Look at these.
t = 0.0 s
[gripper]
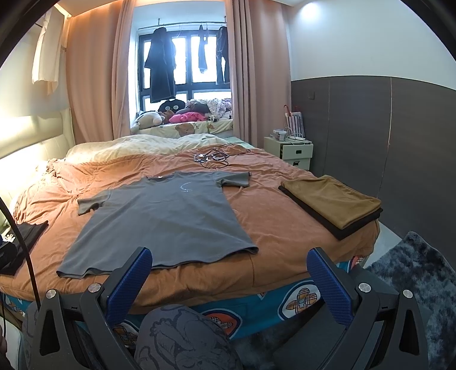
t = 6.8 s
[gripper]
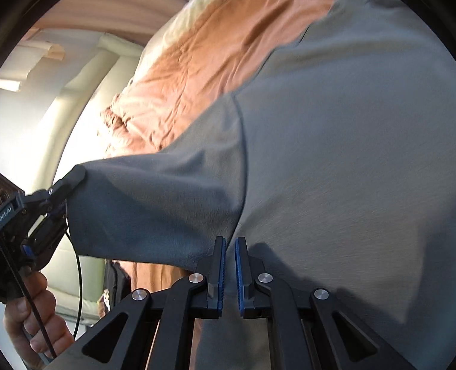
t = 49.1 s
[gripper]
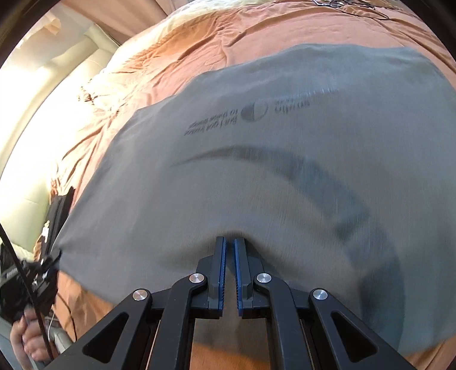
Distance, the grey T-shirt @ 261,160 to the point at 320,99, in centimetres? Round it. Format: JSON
{"estimate_cm": 8}
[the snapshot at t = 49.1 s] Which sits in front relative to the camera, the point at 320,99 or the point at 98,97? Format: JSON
{"estimate": "point at 320,99"}
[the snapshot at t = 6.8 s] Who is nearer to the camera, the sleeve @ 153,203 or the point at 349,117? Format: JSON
{"estimate": "point at 349,117"}
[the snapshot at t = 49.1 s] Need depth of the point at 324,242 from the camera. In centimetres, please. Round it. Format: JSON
{"estimate_cm": 9}
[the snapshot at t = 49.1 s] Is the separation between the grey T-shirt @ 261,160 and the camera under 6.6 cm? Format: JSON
{"estimate": false}
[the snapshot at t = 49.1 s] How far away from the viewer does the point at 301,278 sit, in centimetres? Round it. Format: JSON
{"estimate_cm": 9}
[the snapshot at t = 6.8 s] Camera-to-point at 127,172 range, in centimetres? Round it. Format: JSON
{"estimate_cm": 13}
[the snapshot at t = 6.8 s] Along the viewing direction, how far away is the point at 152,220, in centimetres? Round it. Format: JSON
{"estimate_cm": 14}
